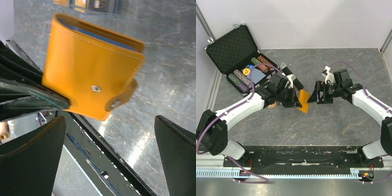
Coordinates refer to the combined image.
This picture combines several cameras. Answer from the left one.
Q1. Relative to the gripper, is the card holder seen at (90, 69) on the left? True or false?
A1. True.

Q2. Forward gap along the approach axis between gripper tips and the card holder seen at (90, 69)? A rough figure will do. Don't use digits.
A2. Thirty-two millimetres.

